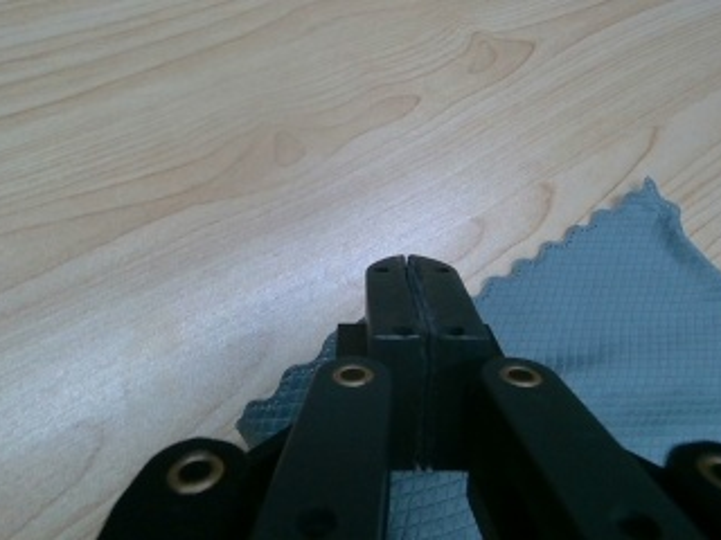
estimated depth of the surface at (x=690, y=75) ... 8.9 inches
farther from lens, the surface at (x=496, y=201) or the surface at (x=411, y=320) ... the surface at (x=496, y=201)
true distance the surface at (x=397, y=275) to the surface at (x=519, y=199) ... 3.7 inches
nearer the camera, the surface at (x=397, y=275) or the surface at (x=503, y=307) ... the surface at (x=397, y=275)
d(the surface at (x=411, y=320), the surface at (x=496, y=201)) ... 4.2 inches
the surface at (x=503, y=307)–the surface at (x=690, y=75) distance ... 6.3 inches
the surface at (x=424, y=419) depth value ... 3.3 inches
